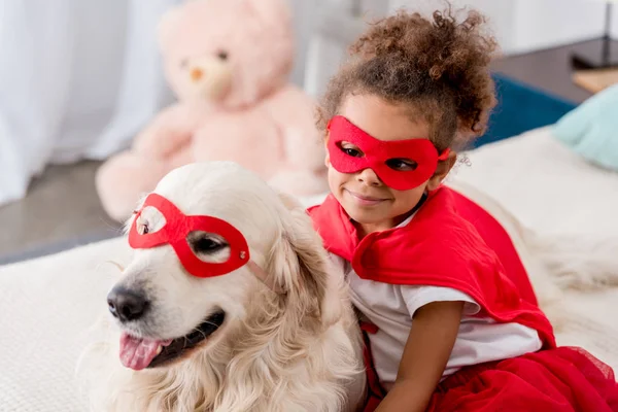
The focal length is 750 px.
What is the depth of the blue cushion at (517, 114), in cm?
251.1
